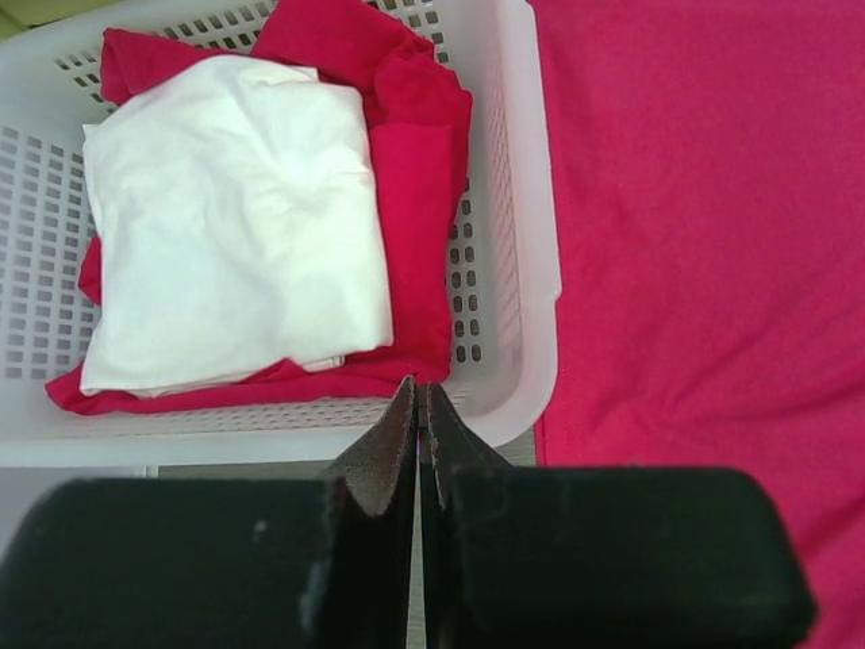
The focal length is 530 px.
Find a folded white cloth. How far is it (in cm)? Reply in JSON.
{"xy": [230, 231], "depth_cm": 30.9}
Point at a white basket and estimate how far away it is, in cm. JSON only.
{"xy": [534, 271], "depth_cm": 22.7}
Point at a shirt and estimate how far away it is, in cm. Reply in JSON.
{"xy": [703, 231], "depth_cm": 30.8}
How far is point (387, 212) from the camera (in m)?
0.301
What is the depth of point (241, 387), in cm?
31.5
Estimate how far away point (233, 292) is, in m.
0.314
